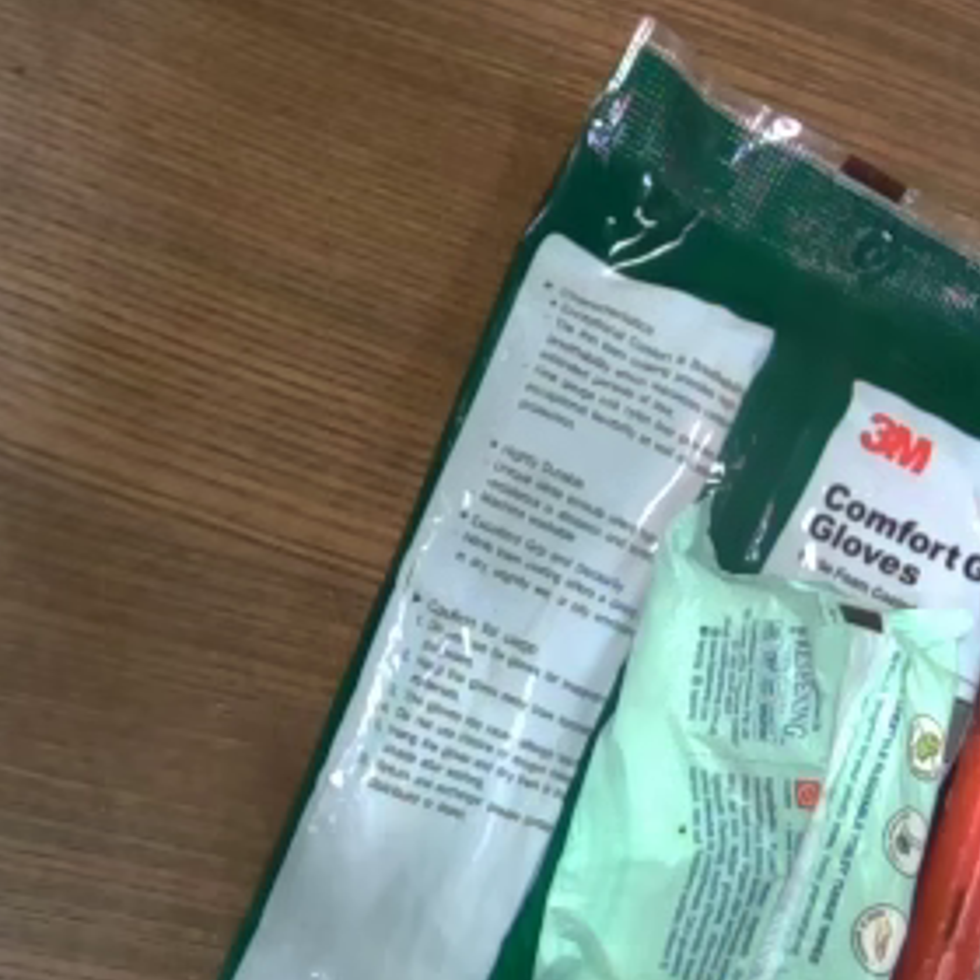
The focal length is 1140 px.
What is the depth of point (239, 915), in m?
0.23
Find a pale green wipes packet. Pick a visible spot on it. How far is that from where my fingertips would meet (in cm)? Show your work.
Where the fingertips would meet: at (435, 945), depth ~ 9.5 cm
Pale green wipes packet: at (726, 918), depth ~ 19.8 cm
Forward = object depth - fingertip depth = 19.8 - 9.5 = 10.3 cm
Right of the fingertips ~ 5.0 cm
Down from the fingertips ~ 3.2 cm
Distance = sqrt(forward**2 + right**2 + down**2) = sqrt(10.3**2 + 5.0**2 + 3.2**2) = 11.9 cm
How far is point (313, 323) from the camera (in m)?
0.23
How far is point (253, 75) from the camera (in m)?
0.23
